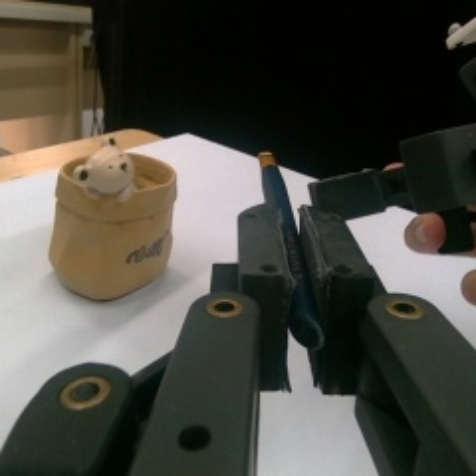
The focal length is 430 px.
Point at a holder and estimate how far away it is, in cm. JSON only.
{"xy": [110, 231], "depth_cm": 26.2}
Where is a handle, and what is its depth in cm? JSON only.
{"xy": [278, 199], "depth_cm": 13.1}
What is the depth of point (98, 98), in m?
1.819
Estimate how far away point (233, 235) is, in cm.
39.6
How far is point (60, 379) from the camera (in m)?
0.061
